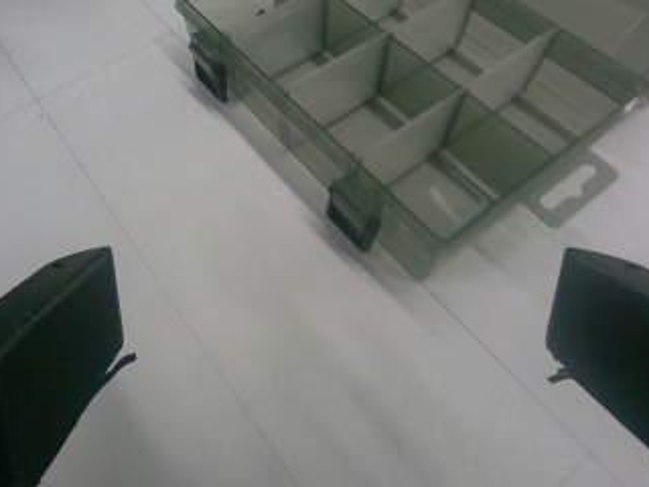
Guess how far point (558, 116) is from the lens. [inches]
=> 9.7 inches.
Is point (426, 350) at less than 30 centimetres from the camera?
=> Yes.
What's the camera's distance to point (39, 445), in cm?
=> 6.2 centimetres.
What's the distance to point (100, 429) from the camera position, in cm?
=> 16.6 centimetres.
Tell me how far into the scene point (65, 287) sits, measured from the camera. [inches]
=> 2.8 inches.
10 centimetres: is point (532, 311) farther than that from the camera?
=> Yes.
